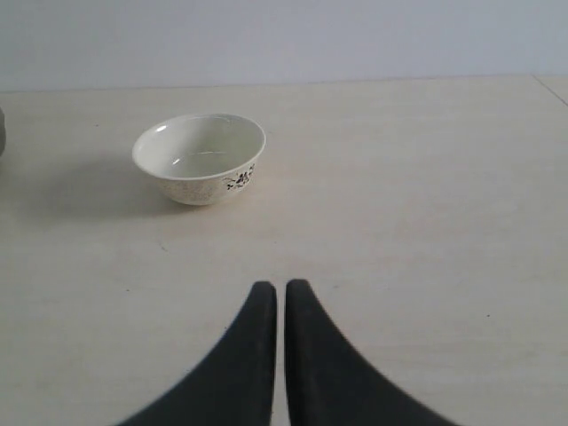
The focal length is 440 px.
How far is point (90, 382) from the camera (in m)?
0.281
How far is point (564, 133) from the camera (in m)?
0.533
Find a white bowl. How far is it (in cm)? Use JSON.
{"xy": [200, 157], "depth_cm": 47.3}
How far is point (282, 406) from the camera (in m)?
0.266
